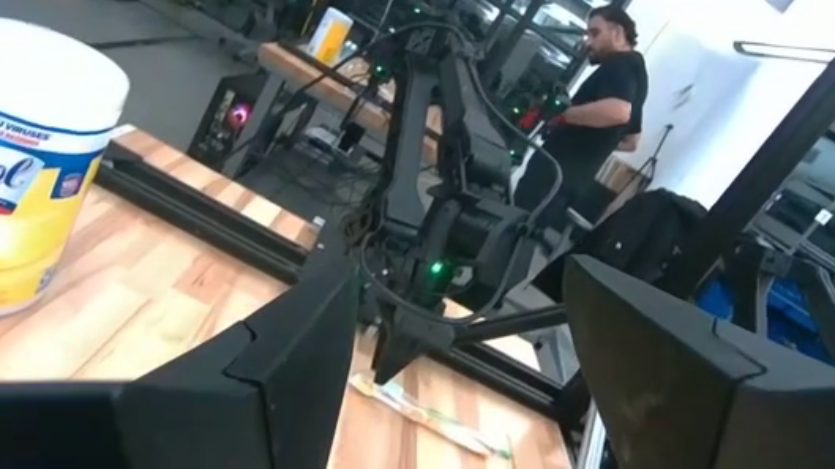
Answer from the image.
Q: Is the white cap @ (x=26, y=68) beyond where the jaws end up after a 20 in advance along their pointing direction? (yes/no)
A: no
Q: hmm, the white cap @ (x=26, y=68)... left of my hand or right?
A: Pretty sure it's left.
